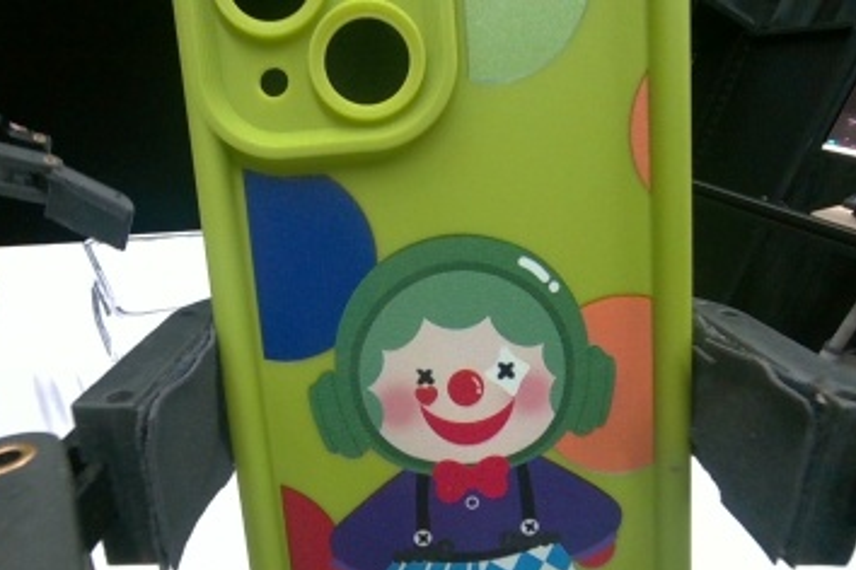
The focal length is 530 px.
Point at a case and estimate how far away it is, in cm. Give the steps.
Location: (441, 138)
Opposite edges: (214, 289), (690, 289)
Apparent span = 690 - 214 = 476 px
Actual span ~ 6.9 cm
Distance from the camera = focal length * actual span / apparent span = 530 * 6.9 / 476 = 7.7 cm
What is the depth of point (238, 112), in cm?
7.5
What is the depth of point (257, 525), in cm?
8.5
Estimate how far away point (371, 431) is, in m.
0.082
